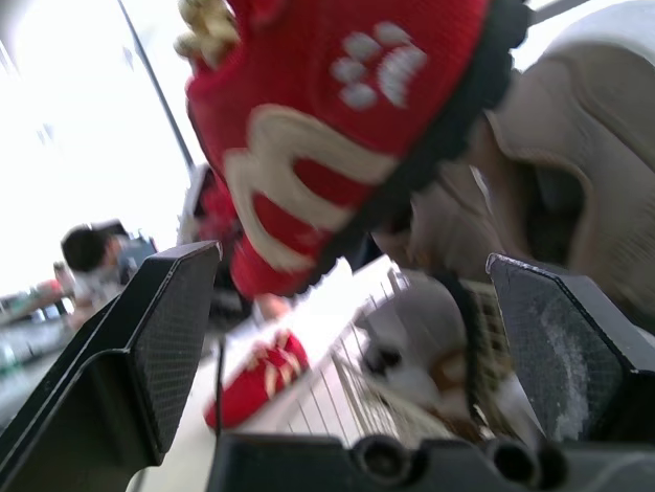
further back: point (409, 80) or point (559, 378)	point (409, 80)
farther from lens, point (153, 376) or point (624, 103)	point (624, 103)
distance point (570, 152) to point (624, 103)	2.6 cm
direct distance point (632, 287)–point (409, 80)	15.0 cm
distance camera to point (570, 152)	17.0 cm
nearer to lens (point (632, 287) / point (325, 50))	point (325, 50)
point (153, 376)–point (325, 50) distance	8.9 cm
